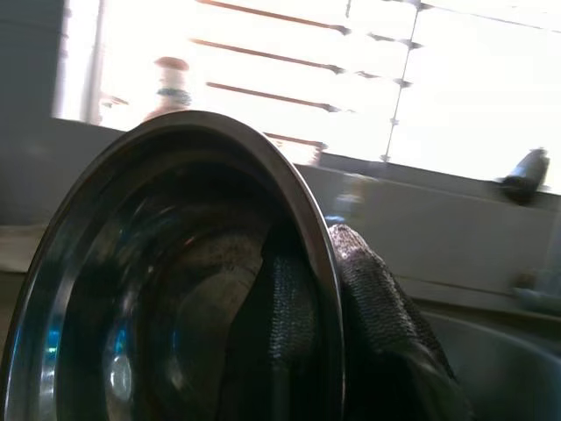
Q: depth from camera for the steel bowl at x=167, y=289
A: About 15.0cm from the camera.
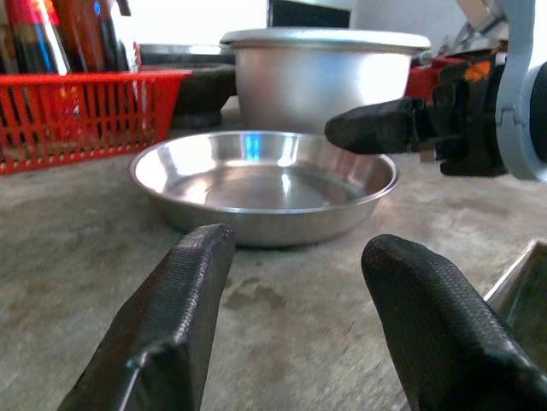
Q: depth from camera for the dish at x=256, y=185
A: About 29.1cm from the camera.
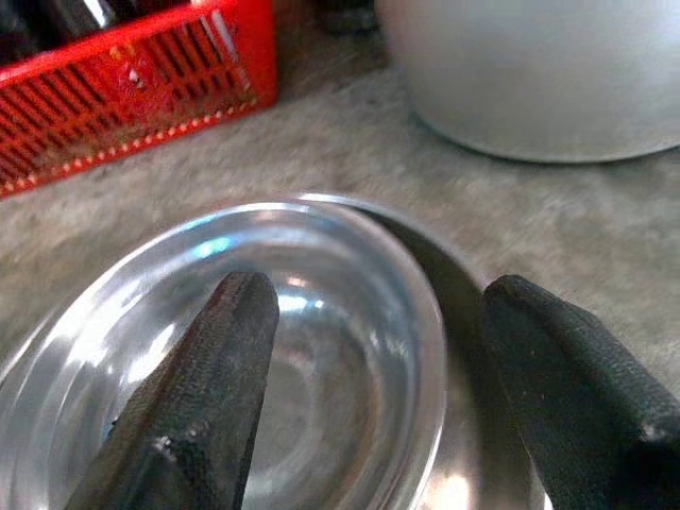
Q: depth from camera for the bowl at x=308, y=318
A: About 17.8cm from the camera.
